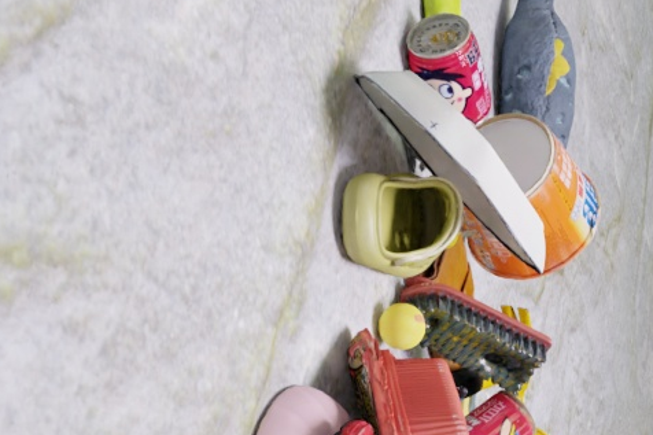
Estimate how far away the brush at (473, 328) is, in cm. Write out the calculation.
Edge pixels: (398, 292), (539, 366)
Physical span parallel to the image plane ~ 14.6 cm
Span in the image = sqrt((539 - 398)**2 + (366 - 292)**2) = 159 px
Focal length ~ 1260 px
Distance from the camera = focal length * physical span / span in the image = 1260 * 14.6 / 159 = 115.7 cm
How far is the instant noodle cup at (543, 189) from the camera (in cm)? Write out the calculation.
Edge pixels: (527, 114), (527, 279)
Physical span parallel to the image plane ~ 17.0 cm
Span in the image = 279 - 114 = 165 px
Distance from the camera = focal length * physical span / span in the image = 1260 * 17.0 / 165 = 129.8 cm
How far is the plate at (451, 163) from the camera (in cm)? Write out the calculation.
Edge pixels: (361, 73), (543, 271)
Physical span parallel to the image plane ~ 22.7 cm
Span in the image = sqrt((543 - 361)**2 + (271 - 73)**2) = 269 px
Distance from the camera = focal length * physical span / span in the image = 1260 * 22.7 / 269 = 106.3 cm
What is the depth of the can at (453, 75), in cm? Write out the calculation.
Edge pixels: (406, 35), (493, 107)
Physical span parallel to the image plane ~ 10.5 cm
Span in the image = sqrt((493 - 406)**2 + (107 - 35)**2) = 113 px
Distance from the camera = focal length * physical span / span in the image = 1260 * 10.5 / 113 = 117.1 cm
